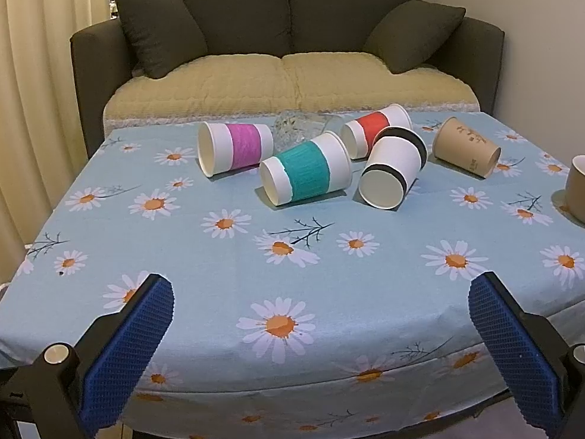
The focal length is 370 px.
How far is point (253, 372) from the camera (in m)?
0.254
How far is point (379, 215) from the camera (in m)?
0.414
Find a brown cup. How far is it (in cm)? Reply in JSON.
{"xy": [459, 145], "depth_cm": 49.6}
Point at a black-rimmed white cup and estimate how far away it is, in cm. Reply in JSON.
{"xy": [397, 159], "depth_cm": 41.5}
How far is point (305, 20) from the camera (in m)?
1.397
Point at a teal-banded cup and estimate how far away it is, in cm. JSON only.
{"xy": [317, 167], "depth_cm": 41.1}
